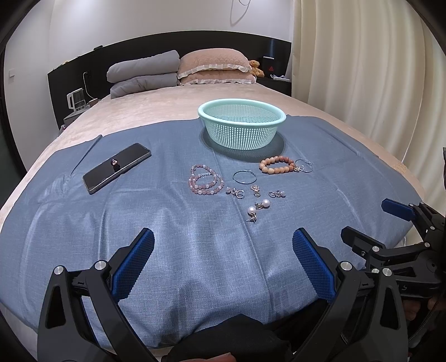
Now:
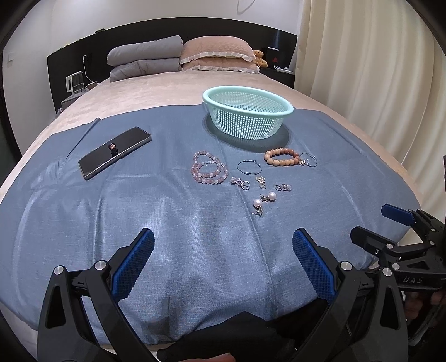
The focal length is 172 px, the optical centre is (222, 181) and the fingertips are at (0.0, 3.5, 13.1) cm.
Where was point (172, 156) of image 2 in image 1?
[170, 170]
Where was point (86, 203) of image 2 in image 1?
[91, 216]
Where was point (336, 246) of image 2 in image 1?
[334, 247]
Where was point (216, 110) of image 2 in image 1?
[211, 124]
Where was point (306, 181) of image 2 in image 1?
[301, 187]
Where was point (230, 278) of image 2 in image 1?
[225, 282]
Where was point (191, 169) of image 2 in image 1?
[188, 182]
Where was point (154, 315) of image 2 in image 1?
[154, 318]
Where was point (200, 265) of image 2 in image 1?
[197, 270]
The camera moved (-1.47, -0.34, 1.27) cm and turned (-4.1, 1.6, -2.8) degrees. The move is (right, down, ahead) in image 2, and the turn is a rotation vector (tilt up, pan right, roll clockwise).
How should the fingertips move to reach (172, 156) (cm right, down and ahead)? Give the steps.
Match in image 1: (170, 170)
Lens distortion: small
Without the rotation = (170, 170) rotated by (4.1, -1.6, 2.8) degrees = (165, 155)
Parallax in x = 165 - 172 = -7 px, too small to triangulate
Depth ≈ 29.2 cm
Right of the camera ≈ -8.8 cm
Down from the camera ≈ -4.4 cm
Offset = (right, down, depth) - fingertips = (-8.8, -4.4, 29.2) - (0.0, 3.5, 13.1) = (-8.8, -7.9, 16.1) cm
Between the fingers? no
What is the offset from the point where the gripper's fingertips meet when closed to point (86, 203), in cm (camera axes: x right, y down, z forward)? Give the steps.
Match in image 1: (91, 216)
Lens distortion: too large to triangulate
Depth ≈ 19.3 cm
Right of the camera ≈ -20.0 cm
Down from the camera ≈ 3.3 cm
Offset = (right, down, depth) - fingertips = (-20.0, 3.3, 19.3) - (0.0, 3.5, 13.1) = (-20.0, -0.2, 6.2) cm
Between the fingers? no
